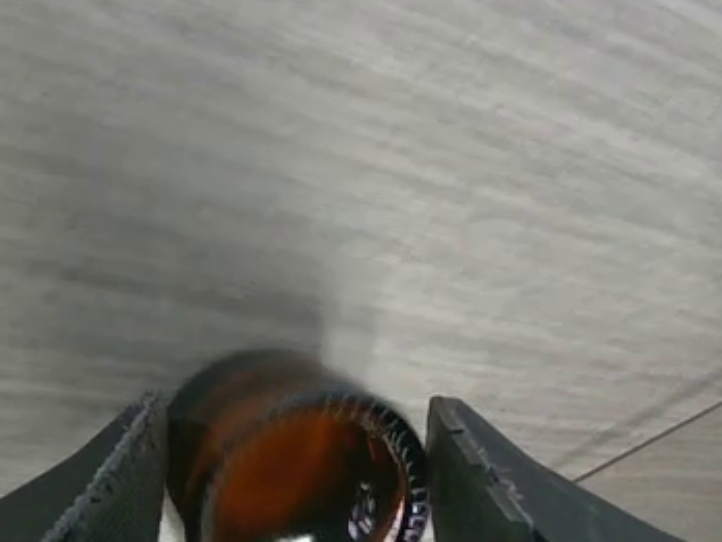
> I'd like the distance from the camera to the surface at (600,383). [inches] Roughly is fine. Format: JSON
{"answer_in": 8}
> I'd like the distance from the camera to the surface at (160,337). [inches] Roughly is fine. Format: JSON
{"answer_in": 6}
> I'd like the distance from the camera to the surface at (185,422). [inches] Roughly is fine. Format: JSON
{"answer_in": 6}
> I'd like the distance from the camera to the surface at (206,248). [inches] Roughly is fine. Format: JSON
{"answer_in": 6}
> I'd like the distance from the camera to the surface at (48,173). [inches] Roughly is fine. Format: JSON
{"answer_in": 5}
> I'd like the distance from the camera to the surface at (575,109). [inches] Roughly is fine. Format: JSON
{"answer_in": 8}
